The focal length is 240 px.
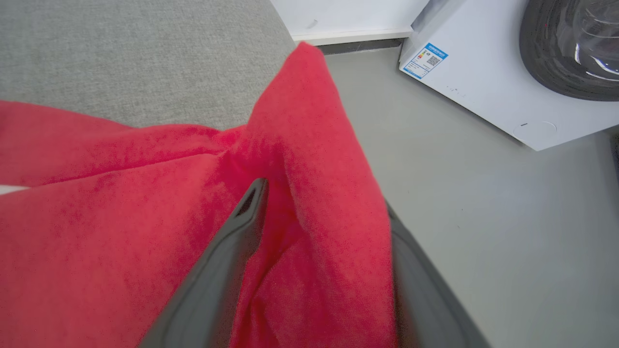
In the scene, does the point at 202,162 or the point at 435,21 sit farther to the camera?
the point at 435,21

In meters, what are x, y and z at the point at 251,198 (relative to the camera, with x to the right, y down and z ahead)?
(-0.023, 0.011, 0.095)

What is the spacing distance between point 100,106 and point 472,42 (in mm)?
760

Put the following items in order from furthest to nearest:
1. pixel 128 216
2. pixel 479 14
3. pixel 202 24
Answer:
pixel 479 14, pixel 202 24, pixel 128 216

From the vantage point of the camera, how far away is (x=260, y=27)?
0.705ft

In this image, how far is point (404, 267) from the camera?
6.8cm

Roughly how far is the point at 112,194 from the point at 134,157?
2.1 cm

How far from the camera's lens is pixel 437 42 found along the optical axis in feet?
1.984

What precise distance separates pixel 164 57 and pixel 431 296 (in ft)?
0.657

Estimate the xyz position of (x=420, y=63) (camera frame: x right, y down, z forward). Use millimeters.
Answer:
(317, -308, 660)

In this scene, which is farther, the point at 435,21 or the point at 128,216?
the point at 435,21

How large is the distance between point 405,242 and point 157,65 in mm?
182

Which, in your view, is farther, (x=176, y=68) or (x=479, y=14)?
(x=479, y=14)

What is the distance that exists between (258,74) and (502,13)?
643 mm

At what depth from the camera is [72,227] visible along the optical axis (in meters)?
0.098

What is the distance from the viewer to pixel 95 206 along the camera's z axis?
10.4cm

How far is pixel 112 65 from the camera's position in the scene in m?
0.146

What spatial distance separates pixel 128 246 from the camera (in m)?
0.102

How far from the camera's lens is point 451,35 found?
22.96 inches

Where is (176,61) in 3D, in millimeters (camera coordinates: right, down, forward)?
(-92, -78, 163)

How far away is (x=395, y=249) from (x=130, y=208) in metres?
0.116

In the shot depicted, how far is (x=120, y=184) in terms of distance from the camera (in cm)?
11.1

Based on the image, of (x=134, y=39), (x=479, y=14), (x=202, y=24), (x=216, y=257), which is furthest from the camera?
(x=479, y=14)
